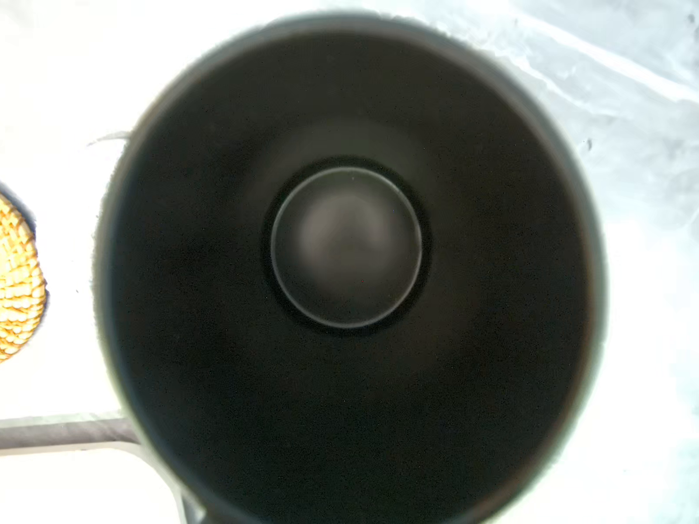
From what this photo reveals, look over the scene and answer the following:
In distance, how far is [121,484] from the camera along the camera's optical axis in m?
0.168

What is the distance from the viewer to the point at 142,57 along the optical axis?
0.139 metres

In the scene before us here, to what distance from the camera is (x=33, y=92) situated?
141 mm

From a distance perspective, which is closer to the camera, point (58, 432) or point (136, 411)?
point (136, 411)

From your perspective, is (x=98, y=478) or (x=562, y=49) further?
(x=98, y=478)

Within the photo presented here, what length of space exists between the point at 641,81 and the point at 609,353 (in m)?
0.123

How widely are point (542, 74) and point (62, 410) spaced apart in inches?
12.20

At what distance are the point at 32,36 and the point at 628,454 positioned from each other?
372 mm

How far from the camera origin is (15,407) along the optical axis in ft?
0.546

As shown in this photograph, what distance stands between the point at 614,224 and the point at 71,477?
32.6 centimetres

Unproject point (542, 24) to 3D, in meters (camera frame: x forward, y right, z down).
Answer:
(0.139, 0.088, -0.103)

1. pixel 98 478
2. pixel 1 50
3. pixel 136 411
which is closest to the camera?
pixel 136 411

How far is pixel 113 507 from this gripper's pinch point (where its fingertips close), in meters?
0.179

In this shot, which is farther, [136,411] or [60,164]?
[60,164]

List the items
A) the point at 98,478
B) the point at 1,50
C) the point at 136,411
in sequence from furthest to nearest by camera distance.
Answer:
1. the point at 98,478
2. the point at 1,50
3. the point at 136,411

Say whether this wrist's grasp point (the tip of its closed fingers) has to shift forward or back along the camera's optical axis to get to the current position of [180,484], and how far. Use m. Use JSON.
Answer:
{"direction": "back", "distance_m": 0.046}

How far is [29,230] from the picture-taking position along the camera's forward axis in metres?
0.149

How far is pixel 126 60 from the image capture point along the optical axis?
0.458ft

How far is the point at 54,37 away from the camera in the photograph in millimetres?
138

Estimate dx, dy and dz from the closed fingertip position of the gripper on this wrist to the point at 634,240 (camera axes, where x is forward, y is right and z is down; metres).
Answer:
(0.057, 0.145, -0.058)

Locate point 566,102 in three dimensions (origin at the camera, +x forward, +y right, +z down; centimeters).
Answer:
(14.4, 10.1, -7.0)

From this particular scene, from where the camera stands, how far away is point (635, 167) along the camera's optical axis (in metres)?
0.148

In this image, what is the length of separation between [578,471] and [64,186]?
310 mm

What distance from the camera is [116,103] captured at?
14.2cm

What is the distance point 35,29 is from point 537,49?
0.816ft

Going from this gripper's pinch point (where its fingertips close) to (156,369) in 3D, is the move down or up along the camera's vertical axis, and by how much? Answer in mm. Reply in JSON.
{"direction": "up", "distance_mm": 28}

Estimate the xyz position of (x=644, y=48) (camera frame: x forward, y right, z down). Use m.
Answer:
(0.141, 0.134, -0.091)
